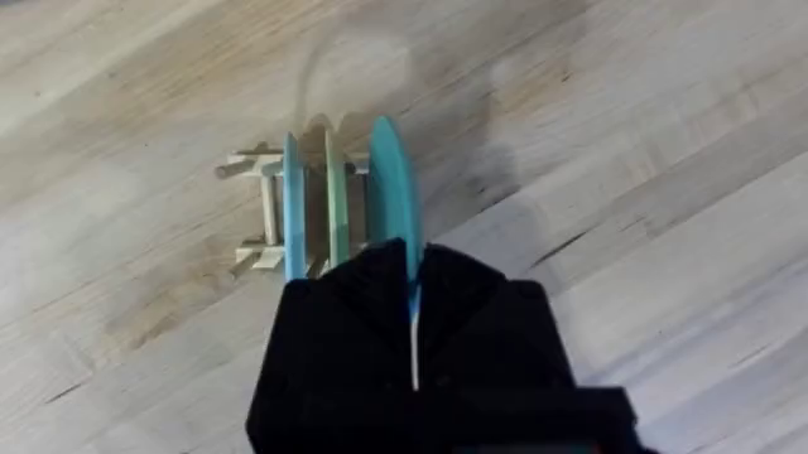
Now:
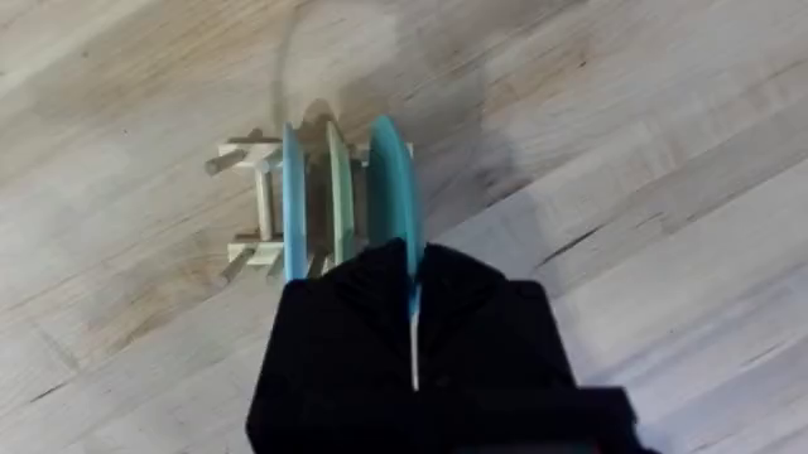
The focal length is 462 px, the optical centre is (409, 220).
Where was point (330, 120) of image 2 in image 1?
[328, 129]
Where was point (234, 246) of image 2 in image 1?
[241, 250]
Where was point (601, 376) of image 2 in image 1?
[596, 377]
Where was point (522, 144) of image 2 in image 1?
[510, 153]
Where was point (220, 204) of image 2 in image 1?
[230, 212]
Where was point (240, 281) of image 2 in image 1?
[247, 284]
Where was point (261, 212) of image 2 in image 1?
[267, 218]
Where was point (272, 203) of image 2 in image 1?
[278, 210]
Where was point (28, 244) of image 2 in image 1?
[53, 249]
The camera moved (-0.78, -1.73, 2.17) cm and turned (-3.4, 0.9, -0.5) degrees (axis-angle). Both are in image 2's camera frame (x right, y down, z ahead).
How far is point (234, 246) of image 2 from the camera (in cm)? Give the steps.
In image 1: (241, 250)
Lens distortion: small
Without the rotation = (241, 250) rotated by (3.4, -0.9, 0.5) degrees = (233, 221)
Disparity in y = 221 − 246 = -25 px
Pixels from centre = 221 − 220 = 1 px
Depth = (focal length × move down − pixels from centre × move ahead) / disparity = (462 × (-1.73) − 1 × 2.17) / (-25) = (-799.26 − 2.17) / (-25) = -801.43 / (-25) = 32.1 cm
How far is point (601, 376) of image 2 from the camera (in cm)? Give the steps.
In image 1: (596, 377)
Lens distortion: small
Without the rotation = (596, 377) rotated by (3.4, -0.9, 0.5) degrees = (583, 348)
Disparity in y = 348 − 376 = -28 px
Pixels from centre = 348 − 220 = 128 px
Depth = (focal length × move down − pixels from centre × move ahead) / disparity = (462 × (-1.73) − 128 × 2.17) / (-28) = (-799.26 − 277.76) / (-28) = -1077.02 / (-28) = 38.5 cm
